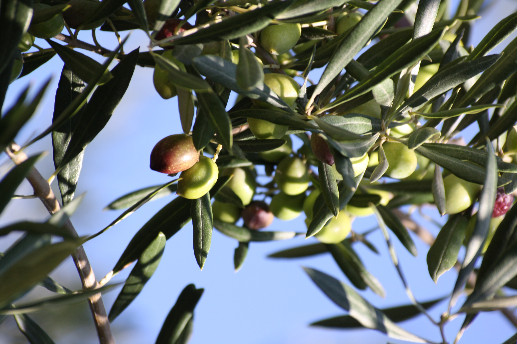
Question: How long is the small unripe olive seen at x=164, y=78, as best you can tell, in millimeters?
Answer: 20 millimeters

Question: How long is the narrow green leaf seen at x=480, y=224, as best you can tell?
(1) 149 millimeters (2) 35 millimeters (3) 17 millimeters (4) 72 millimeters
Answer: 4

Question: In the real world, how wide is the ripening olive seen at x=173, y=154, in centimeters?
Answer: 1.5 centimeters

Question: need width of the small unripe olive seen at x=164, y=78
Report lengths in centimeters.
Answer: 1.4 centimeters

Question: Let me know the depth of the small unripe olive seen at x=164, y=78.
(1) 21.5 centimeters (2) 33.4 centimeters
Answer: 1

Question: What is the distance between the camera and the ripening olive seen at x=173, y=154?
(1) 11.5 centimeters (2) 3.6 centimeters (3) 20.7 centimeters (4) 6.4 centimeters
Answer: 3

